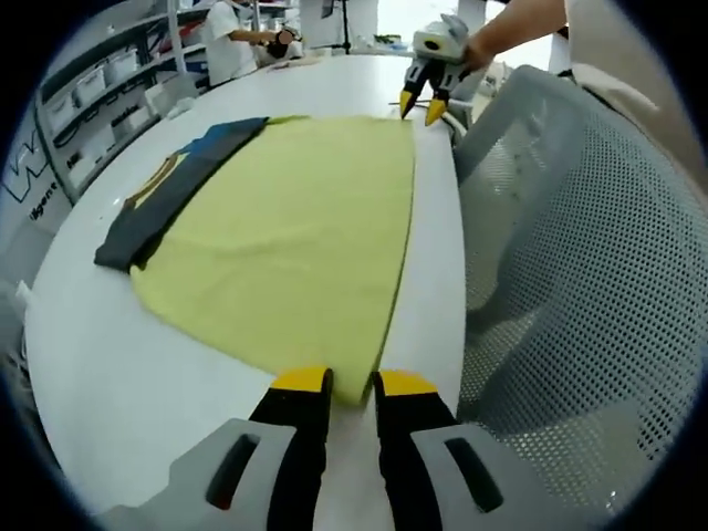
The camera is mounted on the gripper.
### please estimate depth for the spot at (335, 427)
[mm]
Approximately 108 millimeters.

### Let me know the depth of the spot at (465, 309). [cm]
14.9 centimeters, roughly.

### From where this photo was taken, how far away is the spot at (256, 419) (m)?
It's 0.062 meters away.

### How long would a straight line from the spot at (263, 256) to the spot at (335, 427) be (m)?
It comes to 0.131 meters.

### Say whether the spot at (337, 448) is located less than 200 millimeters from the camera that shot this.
yes

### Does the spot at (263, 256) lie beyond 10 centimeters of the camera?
yes

